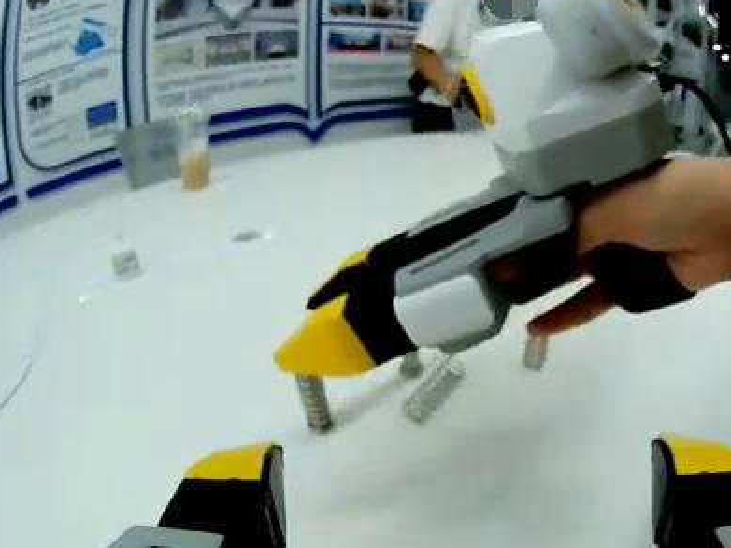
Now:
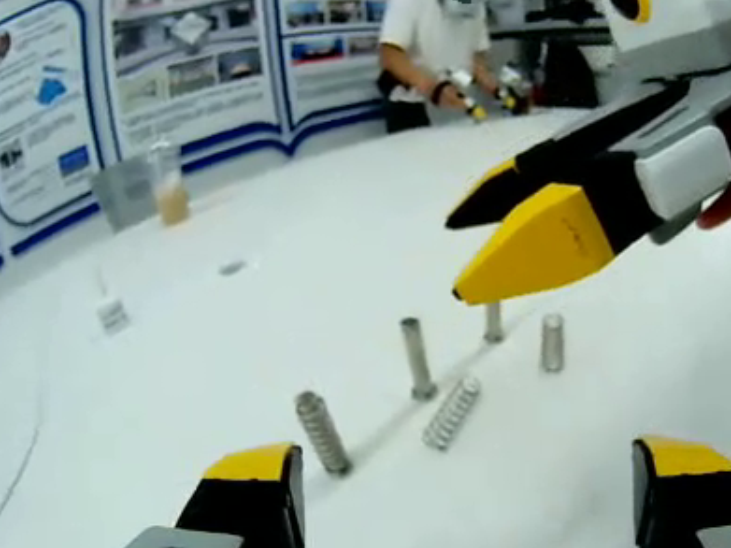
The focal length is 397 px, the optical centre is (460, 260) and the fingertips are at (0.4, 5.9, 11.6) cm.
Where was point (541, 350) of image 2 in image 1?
[524, 348]
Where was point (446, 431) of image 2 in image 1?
[427, 407]
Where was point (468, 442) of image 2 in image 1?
[448, 419]
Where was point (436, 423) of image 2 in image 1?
[418, 398]
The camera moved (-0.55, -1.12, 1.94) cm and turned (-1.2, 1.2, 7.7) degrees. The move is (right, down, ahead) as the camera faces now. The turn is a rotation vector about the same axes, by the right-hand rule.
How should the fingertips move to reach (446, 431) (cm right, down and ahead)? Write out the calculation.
In image 1: (427, 407)
Lens distortion: too large to triangulate
Depth by eye ≈ 21.0 cm
Right of the camera ≈ -0.8 cm
Down from the camera ≈ 9.7 cm
From the fingertips = (right, down, depth) - fingertips = (-0.8, 9.7, 21.0) - (0.4, 5.9, 11.6) = (-1.2, 3.8, 9.4) cm
Between the fingers? no
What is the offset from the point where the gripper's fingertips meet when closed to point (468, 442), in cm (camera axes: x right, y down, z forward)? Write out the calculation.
In image 1: (448, 419)
Lens distortion: too large to triangulate
Depth by eye ≈ 20.8 cm
Right of the camera ≈ 0.4 cm
Down from the camera ≈ 10.3 cm
From the fingertips = (right, down, depth) - fingertips = (0.4, 10.3, 20.8) - (0.4, 5.9, 11.6) = (0.0, 4.4, 9.2) cm
Between the fingers? no
